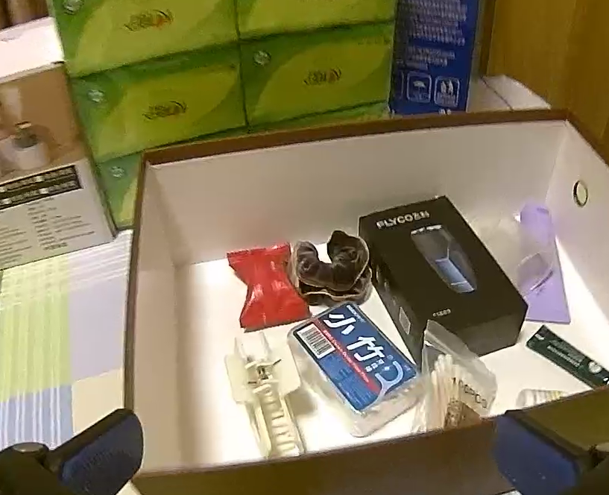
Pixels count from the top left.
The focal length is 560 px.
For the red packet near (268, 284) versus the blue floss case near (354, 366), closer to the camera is the blue floss case.
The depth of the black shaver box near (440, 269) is 390 millimetres.
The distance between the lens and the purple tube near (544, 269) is 417 millimetres.
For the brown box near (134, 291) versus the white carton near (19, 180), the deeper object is the white carton.
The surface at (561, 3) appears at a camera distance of 672 millimetres.
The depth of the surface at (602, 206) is 391 millimetres.
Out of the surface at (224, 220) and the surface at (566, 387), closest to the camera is the surface at (566, 387).
